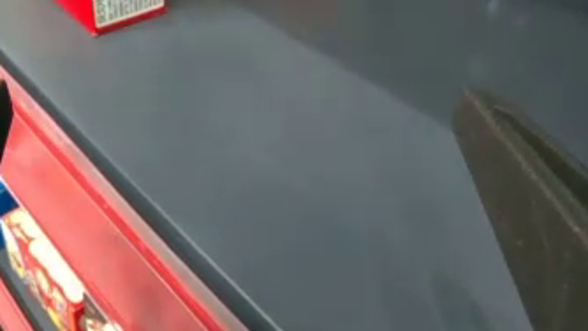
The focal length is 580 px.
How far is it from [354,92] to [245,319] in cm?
11.2

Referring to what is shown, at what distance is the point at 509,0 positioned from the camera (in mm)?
306

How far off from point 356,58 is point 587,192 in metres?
0.16

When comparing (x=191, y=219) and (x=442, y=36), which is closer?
(x=191, y=219)

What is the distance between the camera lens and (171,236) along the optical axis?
169 mm

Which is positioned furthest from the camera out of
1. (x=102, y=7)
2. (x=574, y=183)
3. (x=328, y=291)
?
(x=102, y=7)

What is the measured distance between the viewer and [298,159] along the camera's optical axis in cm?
19.9

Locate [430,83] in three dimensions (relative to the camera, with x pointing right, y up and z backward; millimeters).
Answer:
(54, 34, -245)

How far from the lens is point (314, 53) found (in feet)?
0.83

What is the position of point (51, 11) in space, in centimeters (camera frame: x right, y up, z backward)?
(-11.4, 7.3, -25.4)

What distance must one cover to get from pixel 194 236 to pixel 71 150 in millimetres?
58

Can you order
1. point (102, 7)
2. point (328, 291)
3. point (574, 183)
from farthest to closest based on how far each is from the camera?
point (102, 7), point (328, 291), point (574, 183)

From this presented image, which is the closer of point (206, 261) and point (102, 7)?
point (206, 261)

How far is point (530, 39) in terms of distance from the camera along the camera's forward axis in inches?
11.06

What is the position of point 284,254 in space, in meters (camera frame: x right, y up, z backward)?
(-0.003, -0.025, -0.170)

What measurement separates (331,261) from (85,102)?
0.11m

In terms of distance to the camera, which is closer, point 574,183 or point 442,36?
point 574,183

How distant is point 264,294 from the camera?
159 mm

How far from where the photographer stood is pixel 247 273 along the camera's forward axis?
0.16 metres

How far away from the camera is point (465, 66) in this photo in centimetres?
25.9

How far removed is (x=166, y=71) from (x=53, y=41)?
0.06 m

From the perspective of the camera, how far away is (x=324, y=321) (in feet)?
0.51

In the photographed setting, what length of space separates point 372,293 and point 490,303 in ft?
0.11
